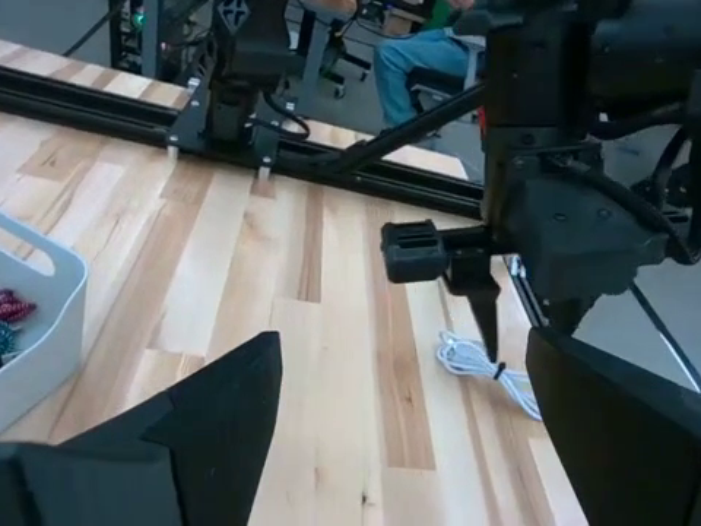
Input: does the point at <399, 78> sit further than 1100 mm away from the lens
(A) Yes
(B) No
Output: (A) Yes
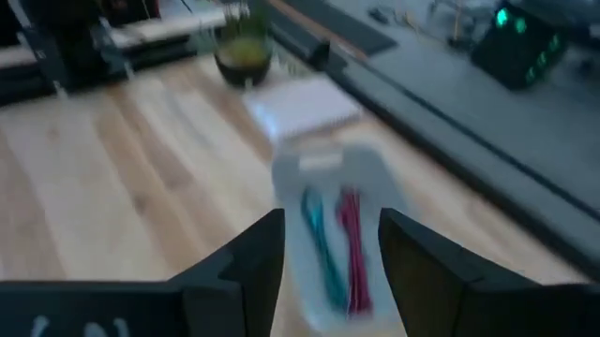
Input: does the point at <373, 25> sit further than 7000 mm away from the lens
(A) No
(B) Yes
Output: (A) No
